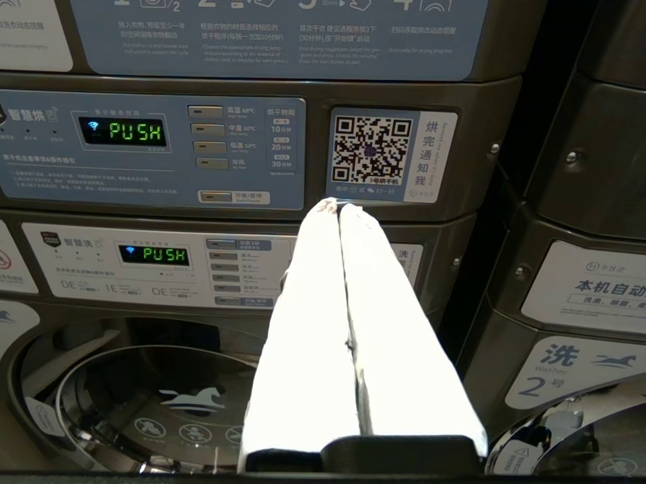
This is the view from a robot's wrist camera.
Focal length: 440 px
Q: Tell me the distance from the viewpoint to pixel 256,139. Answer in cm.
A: I'd say 35.7 centimeters.
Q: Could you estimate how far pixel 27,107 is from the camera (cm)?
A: 34.1 centimeters or so.
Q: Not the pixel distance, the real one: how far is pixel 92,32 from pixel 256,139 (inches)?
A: Looks like 5.4 inches.
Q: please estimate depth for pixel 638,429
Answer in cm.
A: Approximately 63.1 centimeters.
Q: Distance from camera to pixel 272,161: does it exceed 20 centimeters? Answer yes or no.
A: yes
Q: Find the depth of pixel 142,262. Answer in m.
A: Depth: 0.442 meters.
